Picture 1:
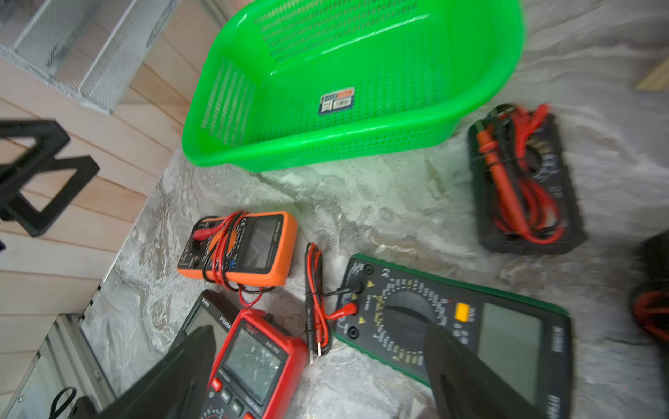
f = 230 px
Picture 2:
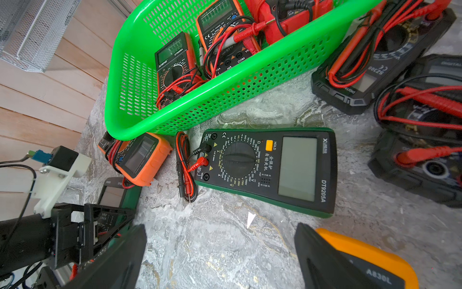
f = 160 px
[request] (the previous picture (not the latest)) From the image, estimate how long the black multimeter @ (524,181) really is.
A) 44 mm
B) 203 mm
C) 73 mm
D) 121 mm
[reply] D) 121 mm
